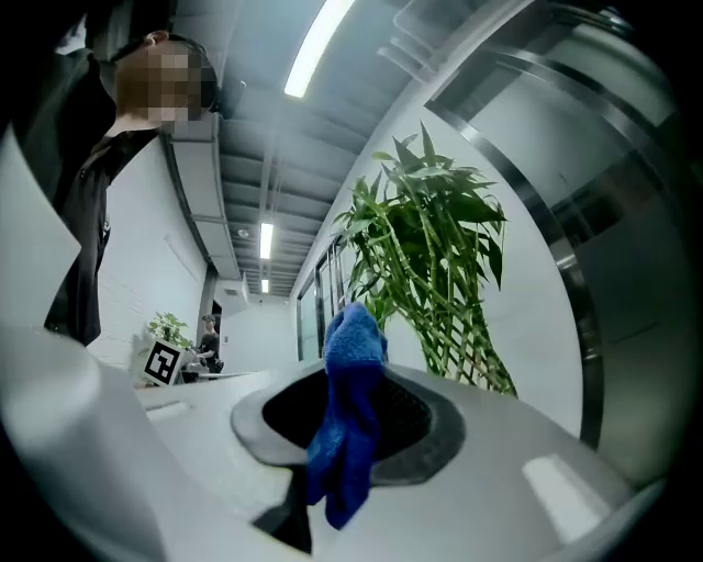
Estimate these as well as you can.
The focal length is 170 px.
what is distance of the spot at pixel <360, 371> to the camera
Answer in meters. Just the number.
0.08

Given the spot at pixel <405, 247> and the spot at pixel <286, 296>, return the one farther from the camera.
spot at pixel <286, 296>

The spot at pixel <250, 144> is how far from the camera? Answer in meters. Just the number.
1.55

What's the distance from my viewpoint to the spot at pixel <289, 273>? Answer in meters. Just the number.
4.79

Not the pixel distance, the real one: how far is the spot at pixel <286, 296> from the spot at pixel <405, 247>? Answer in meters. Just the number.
5.19

